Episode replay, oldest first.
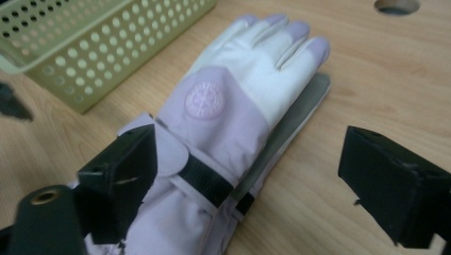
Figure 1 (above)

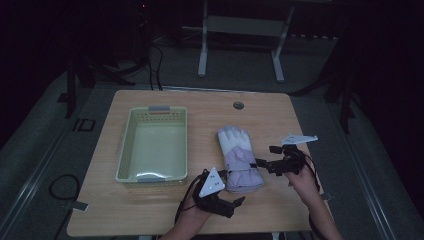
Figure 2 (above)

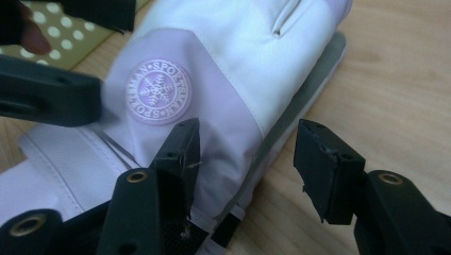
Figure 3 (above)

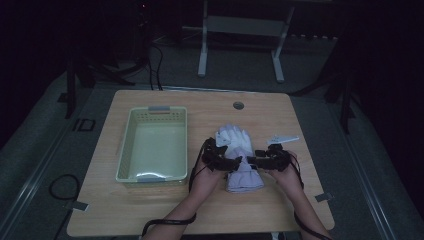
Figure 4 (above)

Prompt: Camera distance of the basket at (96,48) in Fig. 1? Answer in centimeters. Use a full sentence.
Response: Seen from the camera, the basket at (96,48) in Fig. 1 lies at a depth of 26.2cm.

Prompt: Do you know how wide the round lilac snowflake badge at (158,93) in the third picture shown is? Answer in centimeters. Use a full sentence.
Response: A grasp on the round lilac snowflake badge at (158,93) in the third picture shown requires a jaw opening of about 2.4cm.

